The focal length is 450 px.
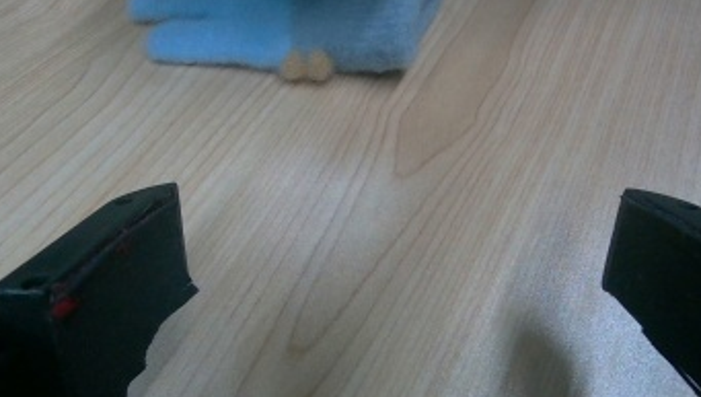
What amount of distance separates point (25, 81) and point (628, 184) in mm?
216

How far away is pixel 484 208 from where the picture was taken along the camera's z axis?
129 mm

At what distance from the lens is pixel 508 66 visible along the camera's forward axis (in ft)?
0.521

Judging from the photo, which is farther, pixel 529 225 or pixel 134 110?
pixel 134 110

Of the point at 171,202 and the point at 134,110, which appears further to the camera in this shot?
the point at 134,110

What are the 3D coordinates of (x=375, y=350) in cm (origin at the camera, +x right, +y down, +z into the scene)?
(0.6, 3.7, 11.0)

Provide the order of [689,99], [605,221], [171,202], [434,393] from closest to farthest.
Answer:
[171,202] < [434,393] < [605,221] < [689,99]

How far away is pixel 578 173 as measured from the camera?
0.437 ft

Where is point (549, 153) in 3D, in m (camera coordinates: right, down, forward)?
(0.062, -0.014, 0.138)

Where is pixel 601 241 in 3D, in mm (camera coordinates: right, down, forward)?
(69, 12, 121)

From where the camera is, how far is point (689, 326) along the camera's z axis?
2.88 inches

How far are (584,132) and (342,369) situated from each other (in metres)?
0.104

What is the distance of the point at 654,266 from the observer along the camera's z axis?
0.079m

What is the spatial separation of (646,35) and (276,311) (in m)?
0.164

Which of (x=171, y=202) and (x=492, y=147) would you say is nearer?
(x=171, y=202)

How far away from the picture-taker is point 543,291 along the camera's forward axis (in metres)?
0.115

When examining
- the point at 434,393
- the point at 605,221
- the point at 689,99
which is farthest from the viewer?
the point at 689,99

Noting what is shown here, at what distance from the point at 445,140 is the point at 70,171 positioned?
0.123m

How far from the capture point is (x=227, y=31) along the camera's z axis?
6.57 inches

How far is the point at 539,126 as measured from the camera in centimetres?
14.4

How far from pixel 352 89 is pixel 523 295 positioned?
0.289 ft

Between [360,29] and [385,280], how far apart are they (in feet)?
0.285

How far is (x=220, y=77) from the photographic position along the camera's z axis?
0.166 m
